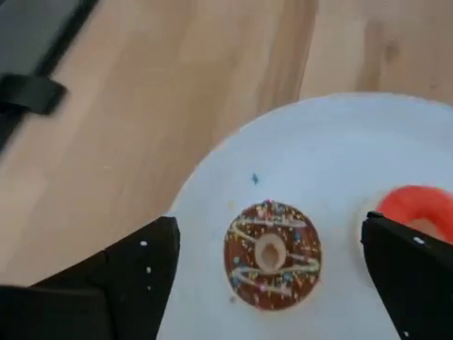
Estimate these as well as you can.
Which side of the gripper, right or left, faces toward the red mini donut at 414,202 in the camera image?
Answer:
right
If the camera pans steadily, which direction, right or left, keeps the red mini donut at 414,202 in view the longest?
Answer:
right
